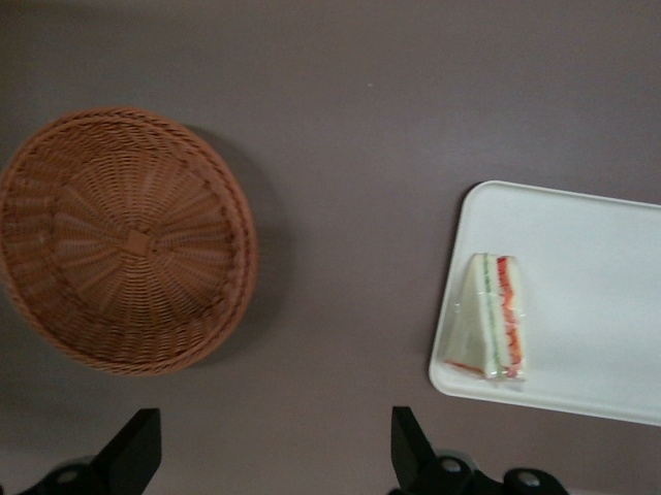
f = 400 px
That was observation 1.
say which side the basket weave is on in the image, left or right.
left

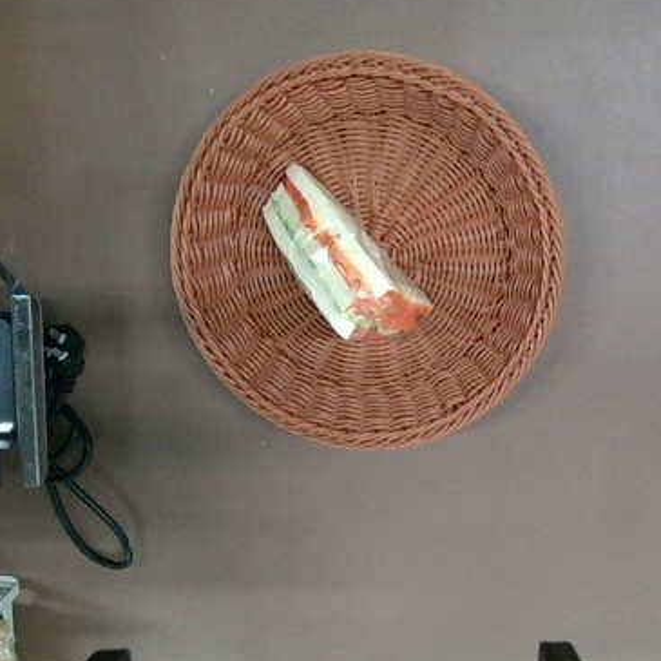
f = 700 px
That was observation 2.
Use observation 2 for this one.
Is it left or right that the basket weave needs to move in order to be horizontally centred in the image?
left

